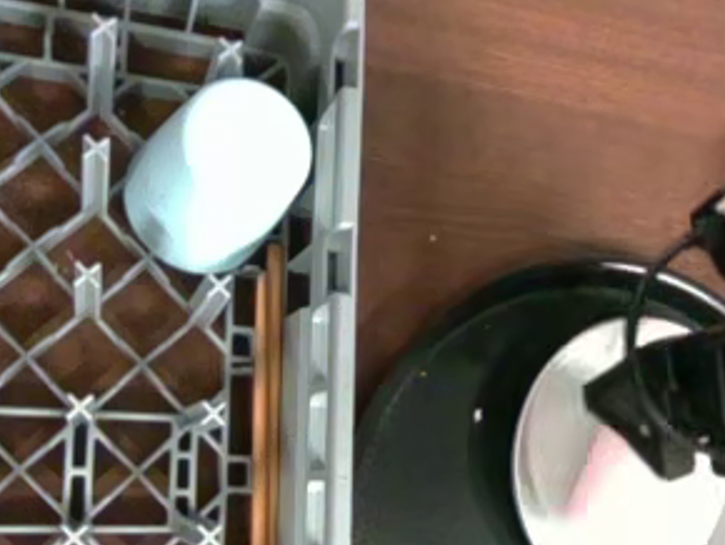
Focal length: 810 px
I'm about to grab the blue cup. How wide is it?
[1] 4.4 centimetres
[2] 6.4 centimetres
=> [2] 6.4 centimetres
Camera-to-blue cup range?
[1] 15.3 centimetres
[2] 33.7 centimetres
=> [2] 33.7 centimetres
